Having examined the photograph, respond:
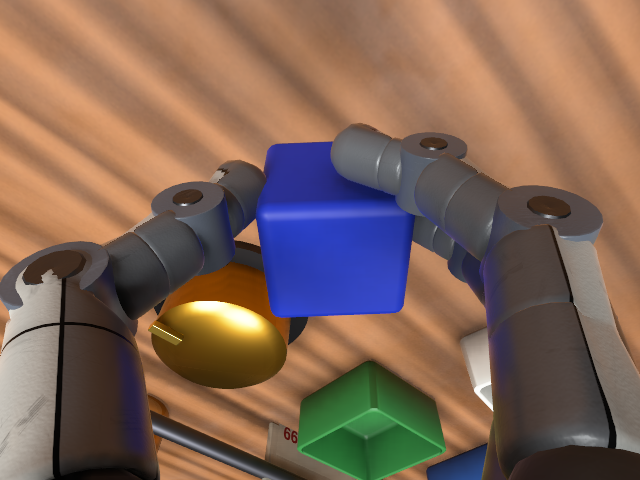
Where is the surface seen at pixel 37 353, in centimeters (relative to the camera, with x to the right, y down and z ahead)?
(-4.4, 1.8, 6.3)

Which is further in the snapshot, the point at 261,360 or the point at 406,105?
the point at 261,360

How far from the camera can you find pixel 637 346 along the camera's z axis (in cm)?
35.1

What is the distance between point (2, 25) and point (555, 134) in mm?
310

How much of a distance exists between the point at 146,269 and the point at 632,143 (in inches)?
10.99

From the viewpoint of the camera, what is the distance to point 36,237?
0.974 feet

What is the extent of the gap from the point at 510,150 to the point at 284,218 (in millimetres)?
192

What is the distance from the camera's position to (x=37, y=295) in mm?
74

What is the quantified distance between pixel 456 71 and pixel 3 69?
0.819 ft

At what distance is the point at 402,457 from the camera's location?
0.396 metres

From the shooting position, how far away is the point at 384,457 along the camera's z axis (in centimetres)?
41.2

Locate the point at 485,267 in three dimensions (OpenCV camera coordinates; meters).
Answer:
(0.030, 0.005, 0.074)

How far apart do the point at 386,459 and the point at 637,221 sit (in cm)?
30.6

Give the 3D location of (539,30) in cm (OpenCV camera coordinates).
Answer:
(11.2, -10.7, 20.9)

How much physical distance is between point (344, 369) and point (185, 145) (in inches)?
9.63

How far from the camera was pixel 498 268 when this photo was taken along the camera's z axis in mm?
68

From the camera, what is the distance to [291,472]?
0.411m

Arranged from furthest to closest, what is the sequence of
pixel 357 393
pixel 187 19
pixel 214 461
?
pixel 214 461 → pixel 357 393 → pixel 187 19

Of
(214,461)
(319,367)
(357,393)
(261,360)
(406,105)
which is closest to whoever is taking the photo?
(406,105)

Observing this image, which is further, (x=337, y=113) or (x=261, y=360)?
(x=261, y=360)

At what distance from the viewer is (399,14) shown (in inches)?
8.11

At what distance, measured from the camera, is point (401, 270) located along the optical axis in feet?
0.405
